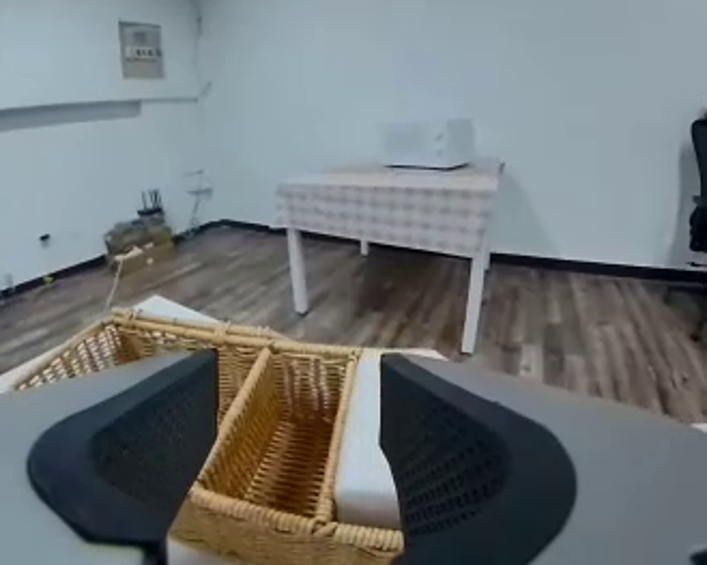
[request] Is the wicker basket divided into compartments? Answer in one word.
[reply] Yes
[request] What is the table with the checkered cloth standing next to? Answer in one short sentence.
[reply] The table is standing next to a white wall.
[request] How far is the spot at 132,97 from me, looking through this camera? No need to be exact.
[reply] ~205 cm
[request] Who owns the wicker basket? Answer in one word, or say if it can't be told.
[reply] Unknown
[request] The box at 278,439 or the spot at 20,209: which one is nearer the camera?
[reply] The box at 278,439
